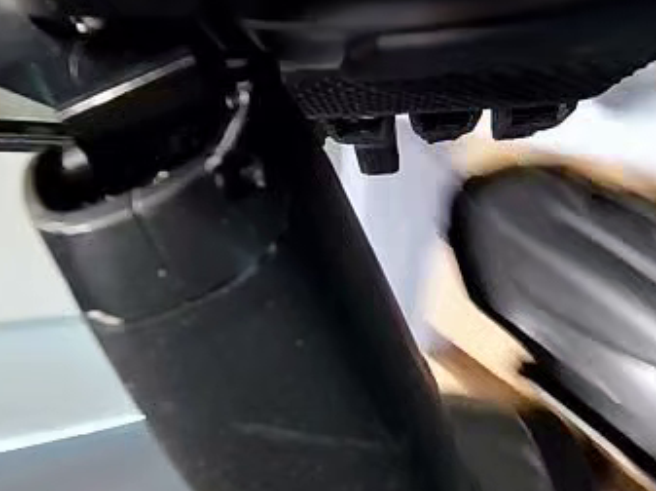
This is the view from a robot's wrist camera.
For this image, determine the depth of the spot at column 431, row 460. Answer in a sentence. Looking through the camera, the spot at column 431, row 460 is about 3.2 in away.
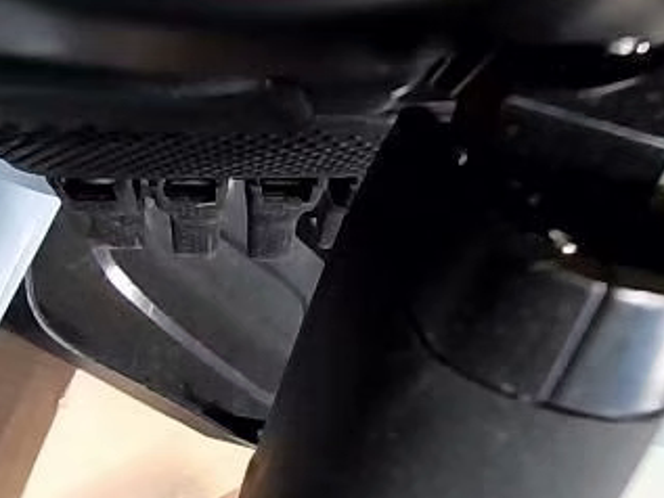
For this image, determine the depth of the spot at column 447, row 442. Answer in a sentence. Looking through the camera, the spot at column 447, row 442 is about 2.3 in away.
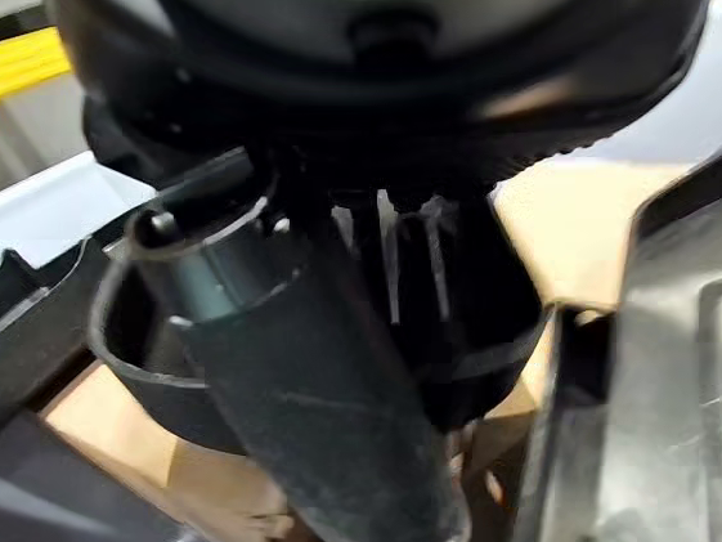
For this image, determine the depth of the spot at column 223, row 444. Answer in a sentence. Looking through the camera, the spot at column 223, row 444 is about 3.2 in away.
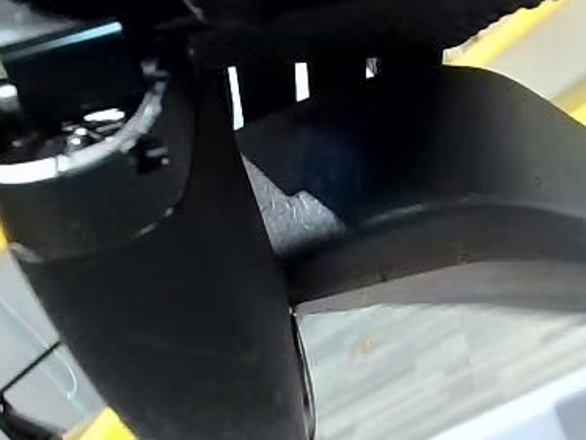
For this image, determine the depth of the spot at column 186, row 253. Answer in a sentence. Looking through the camera, the spot at column 186, row 253 is about 2.7 in away.
